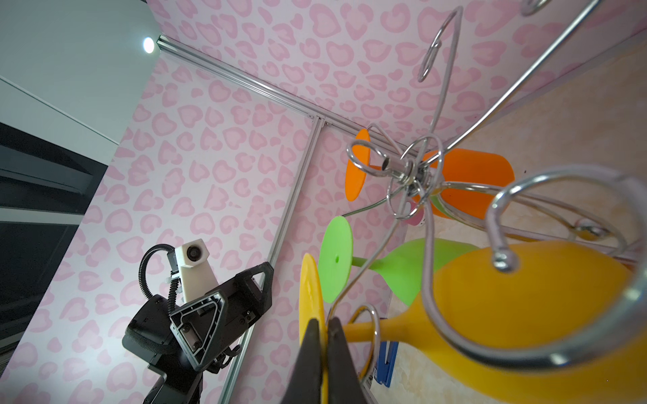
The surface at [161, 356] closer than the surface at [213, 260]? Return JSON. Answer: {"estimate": true}
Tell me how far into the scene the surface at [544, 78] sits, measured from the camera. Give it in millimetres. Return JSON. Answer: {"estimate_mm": 449}
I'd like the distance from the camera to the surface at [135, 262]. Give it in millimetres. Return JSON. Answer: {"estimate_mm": 662}
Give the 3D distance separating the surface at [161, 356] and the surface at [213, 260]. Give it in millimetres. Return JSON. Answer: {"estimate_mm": 394}
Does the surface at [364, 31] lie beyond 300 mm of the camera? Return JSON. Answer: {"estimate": true}
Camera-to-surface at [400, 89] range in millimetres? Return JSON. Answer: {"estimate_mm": 602}
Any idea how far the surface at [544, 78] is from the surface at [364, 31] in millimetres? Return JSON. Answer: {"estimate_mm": 371}
